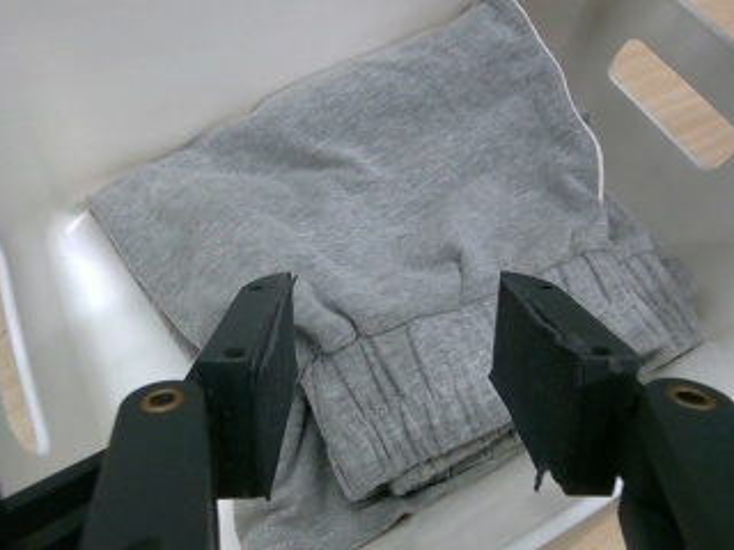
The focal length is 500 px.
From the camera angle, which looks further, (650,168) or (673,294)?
(650,168)

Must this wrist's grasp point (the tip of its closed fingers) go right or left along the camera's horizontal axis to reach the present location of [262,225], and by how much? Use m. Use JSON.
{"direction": "left", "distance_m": 0.046}

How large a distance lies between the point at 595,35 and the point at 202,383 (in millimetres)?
256

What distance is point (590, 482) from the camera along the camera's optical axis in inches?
3.00

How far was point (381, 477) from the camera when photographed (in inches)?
5.85

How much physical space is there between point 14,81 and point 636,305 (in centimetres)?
23.7

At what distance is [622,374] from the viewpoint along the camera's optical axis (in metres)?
0.071

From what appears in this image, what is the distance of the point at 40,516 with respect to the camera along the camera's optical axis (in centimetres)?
6.0

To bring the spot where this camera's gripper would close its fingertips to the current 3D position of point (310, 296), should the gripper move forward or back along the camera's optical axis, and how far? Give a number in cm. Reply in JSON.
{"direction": "forward", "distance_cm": 4.6}

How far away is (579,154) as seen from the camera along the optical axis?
0.213 meters

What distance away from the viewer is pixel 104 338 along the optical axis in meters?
0.192

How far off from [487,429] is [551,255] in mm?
74

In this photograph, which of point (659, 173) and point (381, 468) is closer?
point (381, 468)

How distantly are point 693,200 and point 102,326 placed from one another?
260 millimetres

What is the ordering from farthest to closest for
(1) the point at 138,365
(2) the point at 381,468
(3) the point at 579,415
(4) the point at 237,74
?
(4) the point at 237,74 > (1) the point at 138,365 > (2) the point at 381,468 > (3) the point at 579,415

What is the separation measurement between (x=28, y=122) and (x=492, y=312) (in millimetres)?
184

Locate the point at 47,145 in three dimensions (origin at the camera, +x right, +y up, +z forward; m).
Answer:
(-0.124, 0.050, 0.189)

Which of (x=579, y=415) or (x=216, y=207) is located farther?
(x=216, y=207)

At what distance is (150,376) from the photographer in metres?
0.188

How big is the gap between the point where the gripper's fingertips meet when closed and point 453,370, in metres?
0.059

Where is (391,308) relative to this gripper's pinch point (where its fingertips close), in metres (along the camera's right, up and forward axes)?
(0.000, -0.003, 0.049)

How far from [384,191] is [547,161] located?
0.235ft

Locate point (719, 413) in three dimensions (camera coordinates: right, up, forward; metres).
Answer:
(0.045, -0.018, 0.064)

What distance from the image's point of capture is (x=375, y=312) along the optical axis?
0.526 feet

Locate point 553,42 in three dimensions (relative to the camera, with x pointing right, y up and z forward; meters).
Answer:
(0.096, 0.120, 0.258)

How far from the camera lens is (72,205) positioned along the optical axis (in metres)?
0.209

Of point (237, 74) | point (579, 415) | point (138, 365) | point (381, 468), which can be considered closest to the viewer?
point (579, 415)
